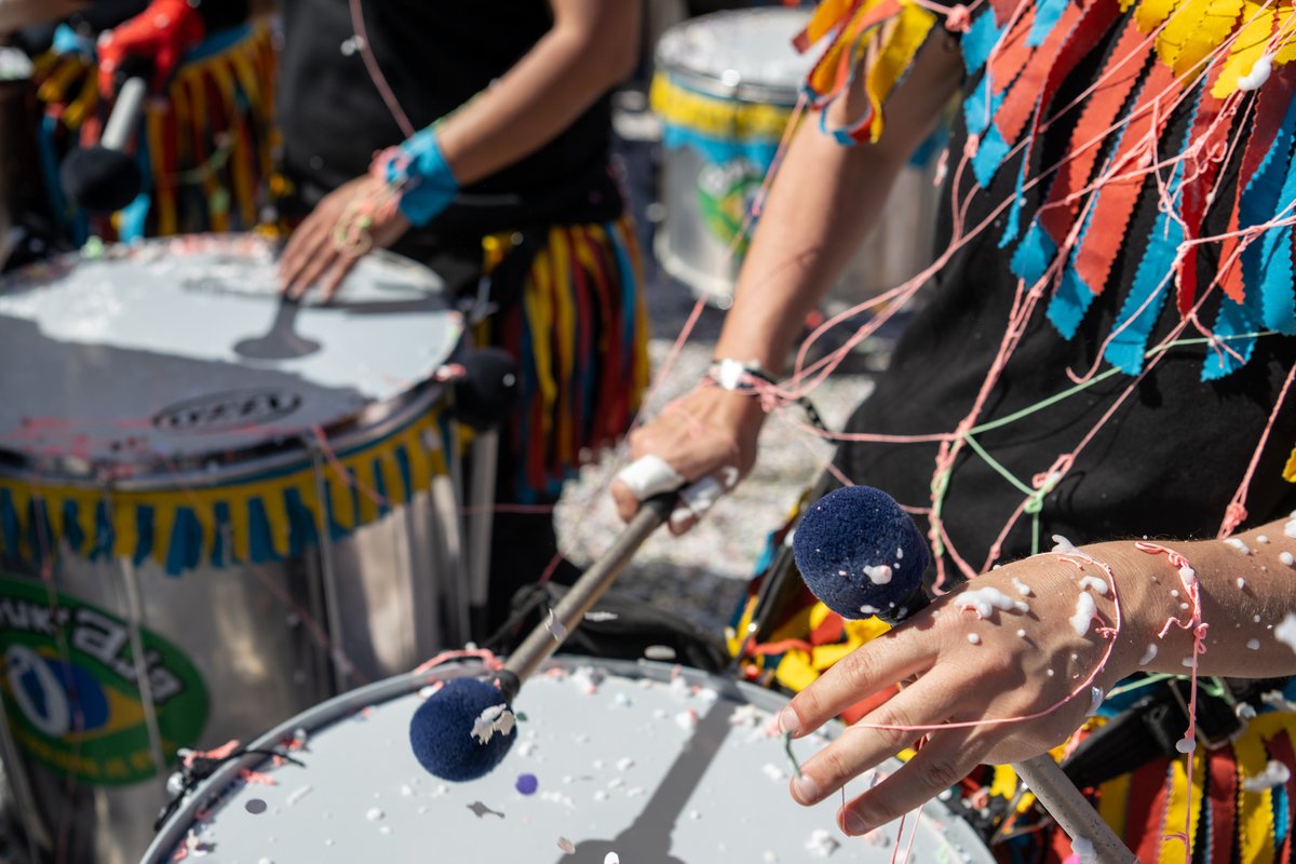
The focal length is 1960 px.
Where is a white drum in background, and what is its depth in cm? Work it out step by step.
Pixel: (740, 145)
Endpoints: (660, 41), (875, 293)
Size in pixels = √((875 - 660)² + (293 - 41)²) = 331 px
Actual size ≈ 47.8 cm
Distance = focal length × actual size / size in pixels = 1960 × 47.8 / 331 = 283.0 cm
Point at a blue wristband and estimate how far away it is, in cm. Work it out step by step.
Pixel: (422, 179)
Endpoints: (421, 131), (426, 225)
Size in pixels = √((426 - 421)² + (225 - 131)²) = 94 px
Actual size ≈ 7.8 cm
Distance = focal length × actual size / size in pixels = 1960 × 7.8 / 94 = 162.6 cm
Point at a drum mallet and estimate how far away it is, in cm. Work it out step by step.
Pixel: (485, 705)
Endpoints: (428, 770), (672, 493)
Size in pixels = √((672 - 428)² + (770 - 493)²) = 369 px
Actual size ≈ 19.9 cm
Distance = focal length × actual size / size in pixels = 1960 × 19.9 / 369 = 105.7 cm
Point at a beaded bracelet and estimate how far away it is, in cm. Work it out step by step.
Pixel: (754, 383)
Endpoints: (712, 363), (827, 427)
Size in pixels = √((827 - 712)² + (427 - 363)²) = 132 px
Actual size ≈ 8.4 cm
Distance = focal length × actual size / size in pixels = 1960 × 8.4 / 132 = 124.7 cm
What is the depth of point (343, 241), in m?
1.635
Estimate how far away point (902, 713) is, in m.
0.924
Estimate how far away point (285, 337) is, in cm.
158.5
